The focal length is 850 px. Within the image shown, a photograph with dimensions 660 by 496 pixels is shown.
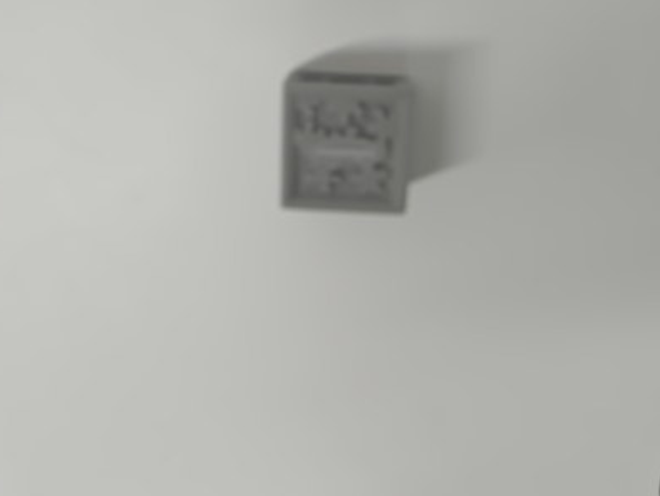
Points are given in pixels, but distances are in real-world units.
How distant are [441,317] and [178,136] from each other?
0.520 ft

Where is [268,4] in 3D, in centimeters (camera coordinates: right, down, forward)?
(-2.8, -11.2, 39.0)

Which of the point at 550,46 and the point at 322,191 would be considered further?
the point at 550,46

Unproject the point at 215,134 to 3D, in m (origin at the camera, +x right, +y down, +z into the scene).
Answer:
(-0.055, -0.054, 0.408)

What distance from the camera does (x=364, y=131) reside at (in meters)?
0.36

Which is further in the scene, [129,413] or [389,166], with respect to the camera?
[129,413]

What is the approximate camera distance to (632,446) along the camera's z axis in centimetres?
44.9

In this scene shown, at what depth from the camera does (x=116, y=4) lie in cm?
39.2

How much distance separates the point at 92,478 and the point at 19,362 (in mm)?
75

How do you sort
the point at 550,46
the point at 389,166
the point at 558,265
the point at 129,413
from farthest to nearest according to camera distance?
the point at 129,413 → the point at 558,265 → the point at 550,46 → the point at 389,166

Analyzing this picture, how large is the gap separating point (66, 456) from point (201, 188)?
16.7 cm

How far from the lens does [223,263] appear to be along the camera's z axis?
42.6 cm

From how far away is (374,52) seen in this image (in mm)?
395

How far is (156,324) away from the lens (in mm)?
436

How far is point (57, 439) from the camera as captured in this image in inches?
17.93

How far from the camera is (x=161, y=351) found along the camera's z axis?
44.0cm

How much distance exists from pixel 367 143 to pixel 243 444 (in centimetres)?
18.8

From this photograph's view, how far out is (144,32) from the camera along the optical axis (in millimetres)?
395

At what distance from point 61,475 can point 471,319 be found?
236 millimetres

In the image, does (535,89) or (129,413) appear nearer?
(535,89)

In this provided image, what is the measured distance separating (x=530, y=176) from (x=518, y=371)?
0.336ft

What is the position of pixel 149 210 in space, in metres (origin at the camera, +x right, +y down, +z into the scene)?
(-0.089, -0.019, 0.419)

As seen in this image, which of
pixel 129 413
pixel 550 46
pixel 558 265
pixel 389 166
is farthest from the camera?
pixel 129 413
